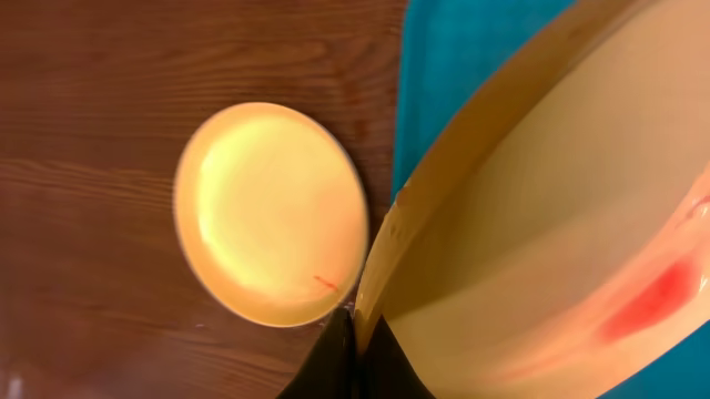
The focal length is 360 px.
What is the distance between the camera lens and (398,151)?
0.26m

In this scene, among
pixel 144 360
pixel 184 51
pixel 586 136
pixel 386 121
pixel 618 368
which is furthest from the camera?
pixel 144 360

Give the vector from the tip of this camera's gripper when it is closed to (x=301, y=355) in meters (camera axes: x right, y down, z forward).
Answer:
(-0.050, 0.108, 0.234)

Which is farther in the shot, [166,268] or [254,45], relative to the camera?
[166,268]

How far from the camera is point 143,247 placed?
15.07 inches

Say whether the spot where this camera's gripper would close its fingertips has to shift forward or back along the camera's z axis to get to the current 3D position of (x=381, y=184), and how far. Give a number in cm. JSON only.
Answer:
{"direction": "forward", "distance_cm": 18.4}

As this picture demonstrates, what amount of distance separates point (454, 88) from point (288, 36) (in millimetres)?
141

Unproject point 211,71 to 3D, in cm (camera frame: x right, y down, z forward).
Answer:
(-13.0, -11.6, 32.3)

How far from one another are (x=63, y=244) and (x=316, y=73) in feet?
1.26

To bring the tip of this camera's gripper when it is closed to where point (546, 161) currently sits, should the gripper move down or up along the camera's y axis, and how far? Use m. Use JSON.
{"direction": "up", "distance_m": 0.044}

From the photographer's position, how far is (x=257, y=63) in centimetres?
30.5

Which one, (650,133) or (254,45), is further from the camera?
(254,45)

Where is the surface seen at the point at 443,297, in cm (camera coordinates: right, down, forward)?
(2.5, 2.7, 10.2)

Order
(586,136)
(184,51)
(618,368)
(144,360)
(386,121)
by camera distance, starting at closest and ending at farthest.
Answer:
(586,136) < (618,368) < (386,121) < (184,51) < (144,360)

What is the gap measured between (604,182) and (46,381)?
674mm

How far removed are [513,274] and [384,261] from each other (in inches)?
1.95

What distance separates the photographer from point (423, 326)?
0.11 m

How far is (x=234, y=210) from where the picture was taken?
0.33 meters

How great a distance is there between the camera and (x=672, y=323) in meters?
0.15

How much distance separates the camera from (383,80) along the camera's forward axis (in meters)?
0.27

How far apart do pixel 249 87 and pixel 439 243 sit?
0.27 m

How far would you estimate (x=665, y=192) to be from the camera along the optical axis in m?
0.11

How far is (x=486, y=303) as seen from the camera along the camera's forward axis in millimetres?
108

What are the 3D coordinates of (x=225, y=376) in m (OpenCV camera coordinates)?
(-0.134, 0.181, 0.367)

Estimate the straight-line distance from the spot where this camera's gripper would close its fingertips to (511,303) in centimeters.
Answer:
5.2

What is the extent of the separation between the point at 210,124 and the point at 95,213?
0.22m

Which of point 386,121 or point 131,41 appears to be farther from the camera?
point 131,41
